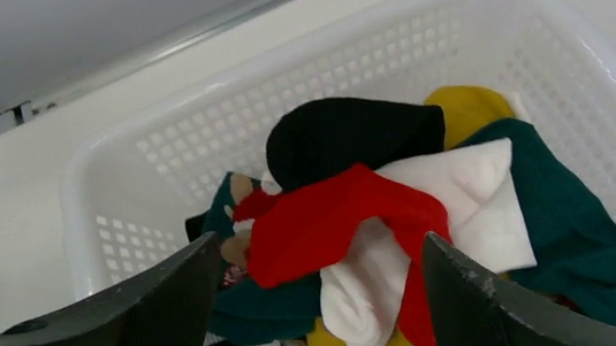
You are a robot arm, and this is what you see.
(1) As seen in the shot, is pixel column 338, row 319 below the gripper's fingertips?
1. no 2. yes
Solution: 2
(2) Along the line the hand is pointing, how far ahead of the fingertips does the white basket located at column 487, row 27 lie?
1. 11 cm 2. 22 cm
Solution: 2
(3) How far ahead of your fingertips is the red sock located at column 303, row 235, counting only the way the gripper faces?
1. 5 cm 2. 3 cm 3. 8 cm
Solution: 3
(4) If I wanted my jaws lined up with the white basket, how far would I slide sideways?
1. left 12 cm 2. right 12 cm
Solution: 2
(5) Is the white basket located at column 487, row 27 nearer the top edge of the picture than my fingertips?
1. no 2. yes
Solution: 2
